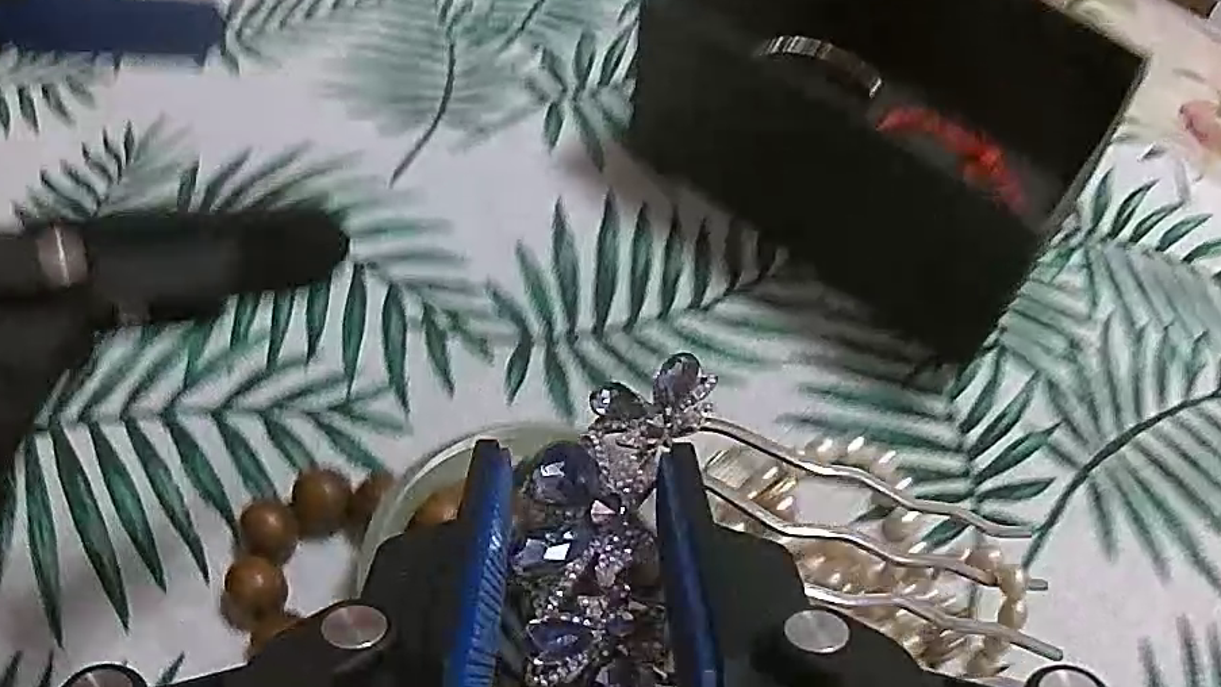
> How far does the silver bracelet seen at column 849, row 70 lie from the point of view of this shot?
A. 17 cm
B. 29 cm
B. 29 cm
